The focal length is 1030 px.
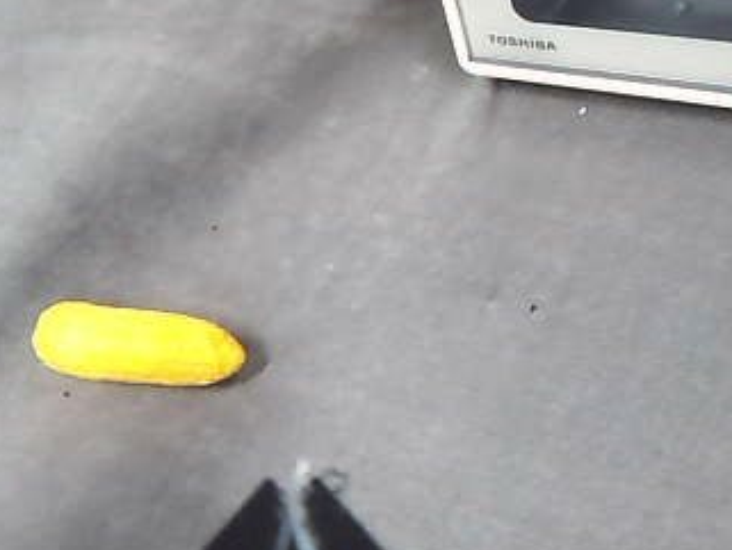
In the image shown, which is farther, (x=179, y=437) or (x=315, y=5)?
(x=315, y=5)

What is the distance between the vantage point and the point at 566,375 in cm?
51.9

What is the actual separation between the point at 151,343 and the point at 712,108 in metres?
0.34

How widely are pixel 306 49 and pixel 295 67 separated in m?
0.02

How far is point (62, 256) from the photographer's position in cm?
66.1

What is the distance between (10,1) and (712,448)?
25.98 inches

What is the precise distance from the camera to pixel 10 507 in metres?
0.56

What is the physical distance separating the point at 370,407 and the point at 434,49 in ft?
0.87

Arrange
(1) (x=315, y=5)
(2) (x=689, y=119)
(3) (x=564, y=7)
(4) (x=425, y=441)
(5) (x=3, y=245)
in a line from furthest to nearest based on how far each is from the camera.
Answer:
1. (1) (x=315, y=5)
2. (5) (x=3, y=245)
3. (2) (x=689, y=119)
4. (3) (x=564, y=7)
5. (4) (x=425, y=441)

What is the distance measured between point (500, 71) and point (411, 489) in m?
0.26

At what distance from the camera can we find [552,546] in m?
0.47

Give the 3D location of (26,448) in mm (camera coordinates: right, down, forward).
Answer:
(-196, 100, 579)

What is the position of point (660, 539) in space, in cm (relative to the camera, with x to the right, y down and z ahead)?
(12.9, 11.7, 46.1)

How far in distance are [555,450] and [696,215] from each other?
0.15 metres

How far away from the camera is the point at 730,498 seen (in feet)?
1.52

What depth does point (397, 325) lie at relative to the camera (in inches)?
22.15

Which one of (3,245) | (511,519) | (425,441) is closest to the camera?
(511,519)

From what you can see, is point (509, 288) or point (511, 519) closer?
point (511, 519)

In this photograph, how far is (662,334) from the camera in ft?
1.70

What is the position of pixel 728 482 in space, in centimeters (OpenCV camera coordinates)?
(16.1, 9.3, 46.8)

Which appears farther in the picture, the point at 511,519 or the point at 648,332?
the point at 648,332

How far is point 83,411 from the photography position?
1.917ft

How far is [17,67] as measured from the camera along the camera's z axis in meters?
0.79
